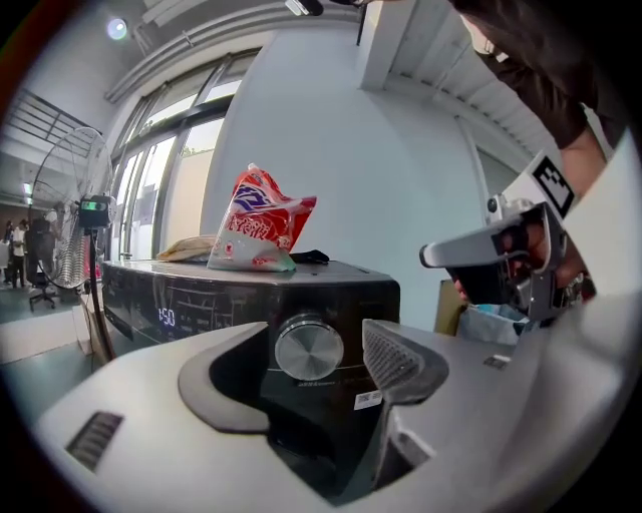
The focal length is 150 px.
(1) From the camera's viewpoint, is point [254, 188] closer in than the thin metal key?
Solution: This image doesn't seem to have a thin metal key in it.
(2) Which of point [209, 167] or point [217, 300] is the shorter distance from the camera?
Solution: point [217, 300]
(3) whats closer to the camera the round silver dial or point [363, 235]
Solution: the round silver dial
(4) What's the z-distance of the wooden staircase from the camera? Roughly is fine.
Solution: I can't spot any wooden staircase.
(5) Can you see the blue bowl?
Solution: nope
